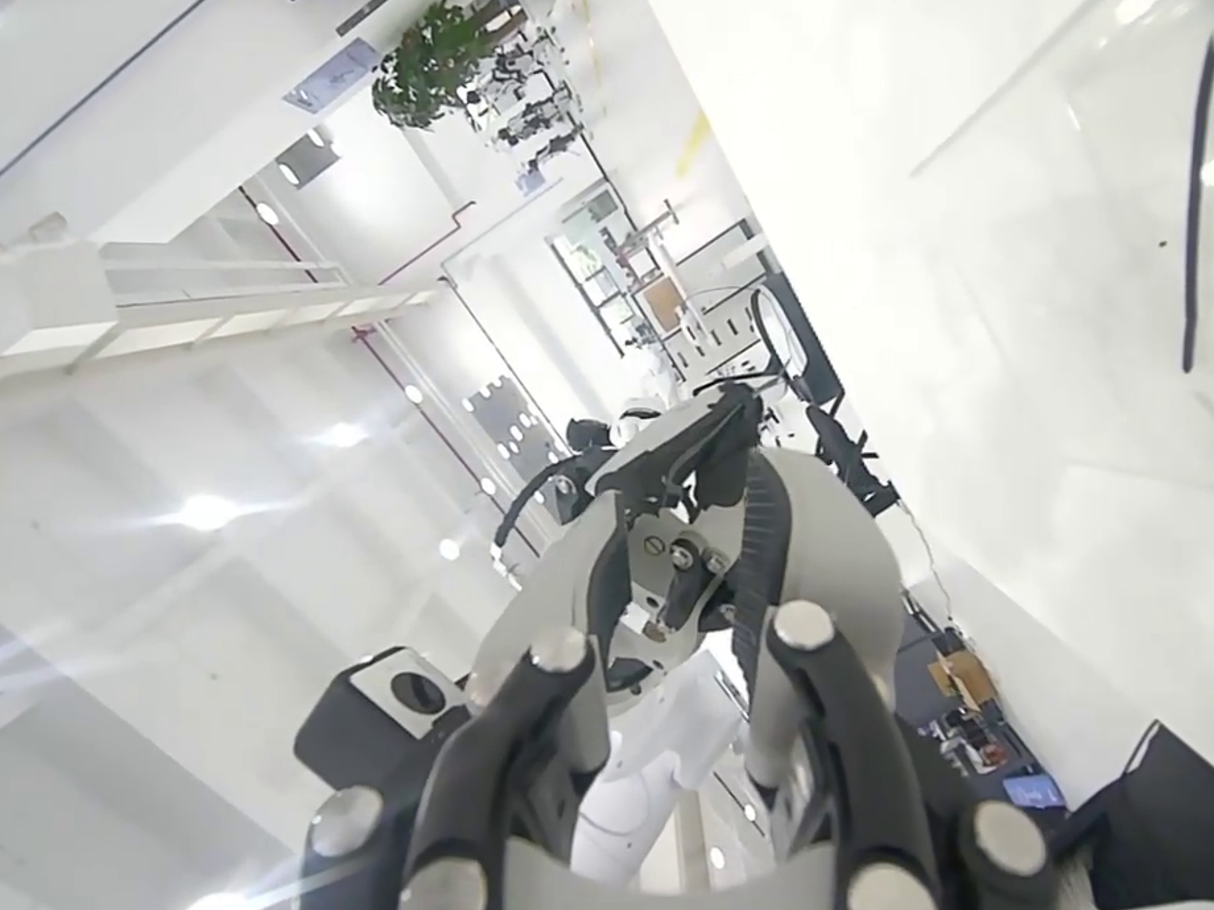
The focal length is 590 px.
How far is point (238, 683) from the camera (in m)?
4.220
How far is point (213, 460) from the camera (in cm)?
472.8
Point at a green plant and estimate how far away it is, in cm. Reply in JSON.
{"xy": [420, 81], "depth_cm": 474.6}
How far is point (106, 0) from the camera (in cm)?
397.3
